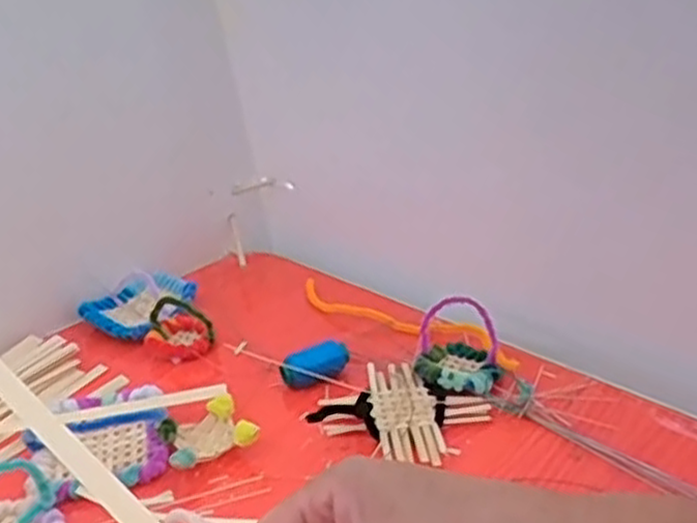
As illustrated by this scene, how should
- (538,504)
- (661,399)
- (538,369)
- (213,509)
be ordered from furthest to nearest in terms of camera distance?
1. (538,369)
2. (661,399)
3. (213,509)
4. (538,504)

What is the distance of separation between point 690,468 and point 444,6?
0.347 metres

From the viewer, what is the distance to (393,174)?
690mm

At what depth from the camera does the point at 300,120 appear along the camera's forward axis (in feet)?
2.359

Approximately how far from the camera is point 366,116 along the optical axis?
0.649 meters

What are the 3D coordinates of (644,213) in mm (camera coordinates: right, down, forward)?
(162, -26, 413)

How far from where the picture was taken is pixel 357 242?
0.809 m

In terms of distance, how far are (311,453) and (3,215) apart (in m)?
0.364

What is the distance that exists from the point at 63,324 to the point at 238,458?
0.877 feet

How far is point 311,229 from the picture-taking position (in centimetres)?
83.3

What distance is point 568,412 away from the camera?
559mm

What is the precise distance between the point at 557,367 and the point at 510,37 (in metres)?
0.295

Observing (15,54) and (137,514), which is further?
(15,54)

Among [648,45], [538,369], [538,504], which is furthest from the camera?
[538,369]

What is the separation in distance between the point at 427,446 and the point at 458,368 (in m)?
0.097

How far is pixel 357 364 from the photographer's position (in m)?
0.625

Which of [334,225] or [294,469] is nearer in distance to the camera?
[294,469]

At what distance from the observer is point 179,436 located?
1.755ft

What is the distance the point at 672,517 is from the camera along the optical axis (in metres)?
0.265

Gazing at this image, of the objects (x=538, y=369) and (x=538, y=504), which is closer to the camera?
(x=538, y=504)

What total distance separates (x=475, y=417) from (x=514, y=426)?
28 mm

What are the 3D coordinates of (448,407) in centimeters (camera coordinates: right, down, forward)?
(7.4, 10.8, 55.8)

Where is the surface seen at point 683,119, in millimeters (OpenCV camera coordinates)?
(140, -59, 316)
